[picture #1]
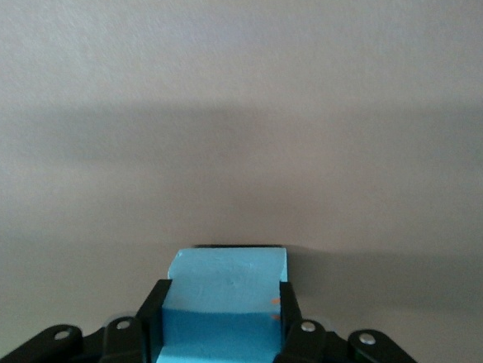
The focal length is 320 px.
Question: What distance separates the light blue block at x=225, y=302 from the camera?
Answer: roughly 5.1 in

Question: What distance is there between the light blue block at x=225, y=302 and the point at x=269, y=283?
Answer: roughly 0.9 in

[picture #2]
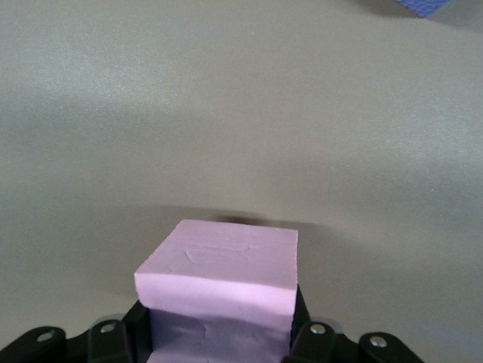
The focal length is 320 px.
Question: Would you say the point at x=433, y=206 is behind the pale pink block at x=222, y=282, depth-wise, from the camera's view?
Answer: yes

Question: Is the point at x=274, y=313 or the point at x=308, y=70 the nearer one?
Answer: the point at x=274, y=313

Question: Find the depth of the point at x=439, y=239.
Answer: roughly 7.9 in

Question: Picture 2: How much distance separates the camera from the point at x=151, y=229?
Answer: roughly 8.4 in

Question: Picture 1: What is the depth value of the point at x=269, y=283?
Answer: roughly 5.6 in

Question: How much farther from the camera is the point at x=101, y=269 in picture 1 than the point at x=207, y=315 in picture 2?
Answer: 3.4 in

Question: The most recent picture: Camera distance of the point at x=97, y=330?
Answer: roughly 4.4 in

